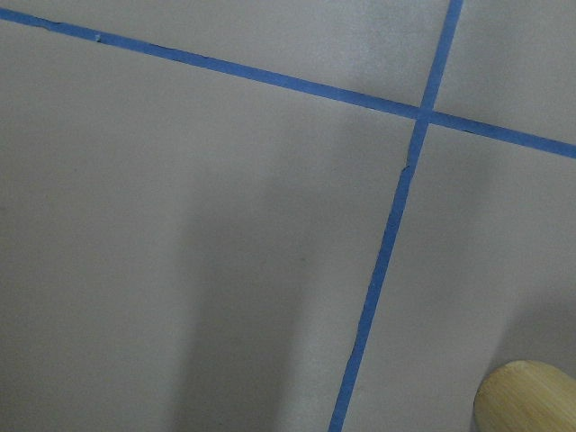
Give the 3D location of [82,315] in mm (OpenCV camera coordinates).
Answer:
(-177, 87, 357)

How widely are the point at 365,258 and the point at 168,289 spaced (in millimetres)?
166

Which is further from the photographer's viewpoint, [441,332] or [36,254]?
[36,254]

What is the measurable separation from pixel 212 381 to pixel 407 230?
0.201 metres

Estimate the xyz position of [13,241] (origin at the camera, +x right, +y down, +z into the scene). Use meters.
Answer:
(-0.243, 0.024, 0.365)

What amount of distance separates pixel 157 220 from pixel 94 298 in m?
0.087

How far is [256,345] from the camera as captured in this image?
0.342m

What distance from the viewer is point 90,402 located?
354mm

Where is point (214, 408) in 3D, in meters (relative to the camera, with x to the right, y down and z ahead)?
(-0.061, 0.160, 0.344)

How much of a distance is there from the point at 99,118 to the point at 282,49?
168mm

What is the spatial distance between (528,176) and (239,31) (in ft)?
0.857

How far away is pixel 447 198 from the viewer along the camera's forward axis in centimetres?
33.0

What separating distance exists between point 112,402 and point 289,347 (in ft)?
0.520

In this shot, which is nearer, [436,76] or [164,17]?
[436,76]

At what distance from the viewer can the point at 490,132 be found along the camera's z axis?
32.8 centimetres

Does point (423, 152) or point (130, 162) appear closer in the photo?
point (423, 152)

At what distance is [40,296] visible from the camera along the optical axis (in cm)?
36.1

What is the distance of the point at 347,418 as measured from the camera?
333 mm

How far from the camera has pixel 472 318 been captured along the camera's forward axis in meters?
0.326

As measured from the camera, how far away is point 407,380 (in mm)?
329

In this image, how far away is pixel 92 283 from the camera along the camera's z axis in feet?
1.170
